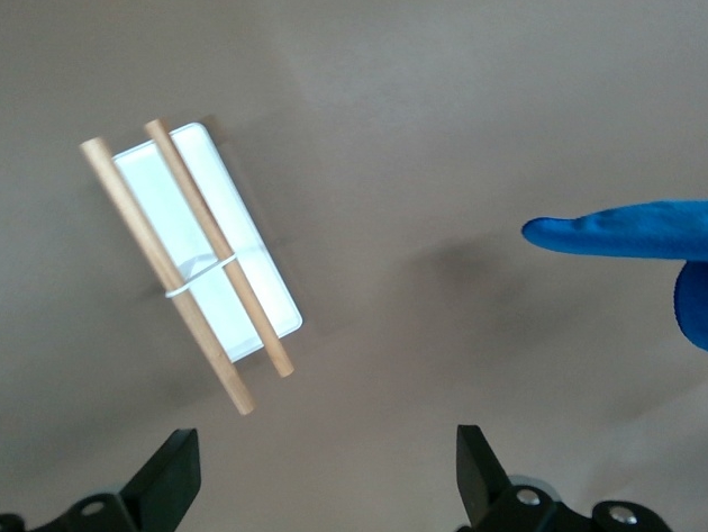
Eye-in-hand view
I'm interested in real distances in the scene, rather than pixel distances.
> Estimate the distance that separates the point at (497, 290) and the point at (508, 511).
About 48.0 centimeters apart.
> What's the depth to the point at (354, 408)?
Close to 53.5 centimeters.
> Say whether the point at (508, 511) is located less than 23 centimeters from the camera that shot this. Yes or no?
Yes.
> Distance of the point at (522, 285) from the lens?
That's 56.3 centimeters.
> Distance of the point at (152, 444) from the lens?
Roughly 48.1 centimeters from the viewpoint.
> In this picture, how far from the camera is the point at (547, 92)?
52.3 centimeters or so.
